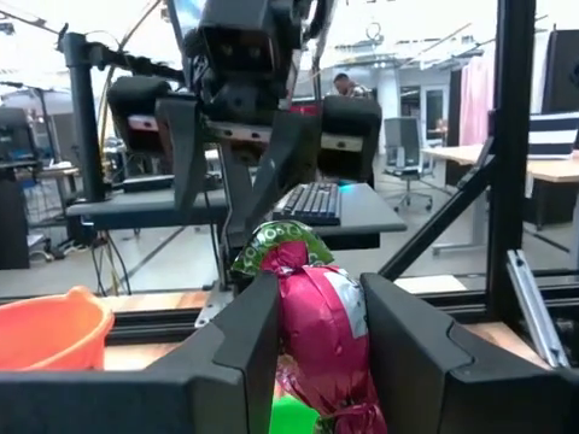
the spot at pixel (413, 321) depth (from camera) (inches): 3.0
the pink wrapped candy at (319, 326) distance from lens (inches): 3.6
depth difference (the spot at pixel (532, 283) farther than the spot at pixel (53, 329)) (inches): 3.6
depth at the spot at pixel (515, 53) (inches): 18.5
